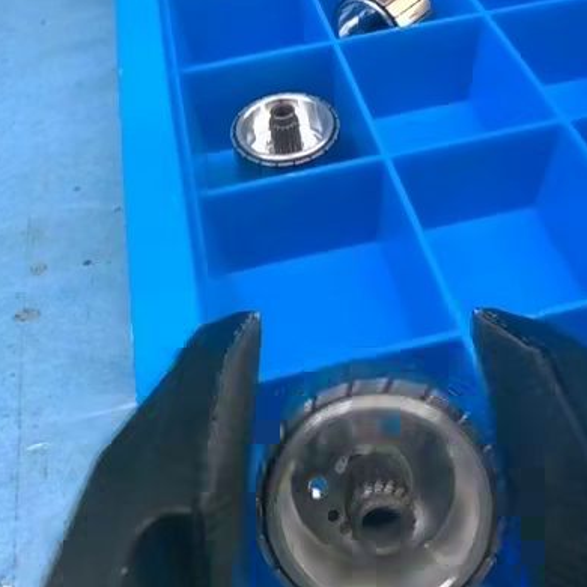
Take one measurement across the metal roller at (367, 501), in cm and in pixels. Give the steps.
Physical size ~ 3.6 cm
Endpoints: (261, 501), (495, 501)
Apparent size = 495 - 261 = 234 px
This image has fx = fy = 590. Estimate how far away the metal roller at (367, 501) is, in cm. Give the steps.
Depth = focal length * physical size / apparent size = 590 * 3.6 / 234 = 9.1 cm
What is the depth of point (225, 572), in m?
0.071
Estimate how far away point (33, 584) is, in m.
0.138
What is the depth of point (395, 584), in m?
0.088
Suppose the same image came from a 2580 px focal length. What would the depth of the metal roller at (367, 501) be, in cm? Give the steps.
Depth = focal length * physical size / apparent size = 2580 * 3.6 / 234 = 39.7 cm
